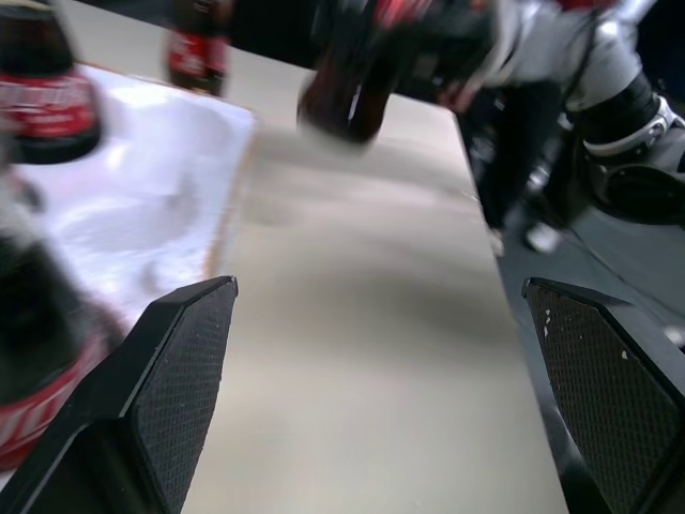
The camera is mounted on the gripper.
Let me know the depth of the point at 46,90.
=> Approximately 0.230m.
Find the depth of the point at 659,118.
=> Approximately 0.307m.
From the point at 633,377, how far is the point at 62,101?
=> Approximately 0.288m.
How far away from the viewer does the point at 62,101 sit?
=> Approximately 0.237m.
The point at 498,281: more than 0.6m from the lens or not?
=> No.
Depth of the point at 633,377 from the viewer?
=> Approximately 0.065m.
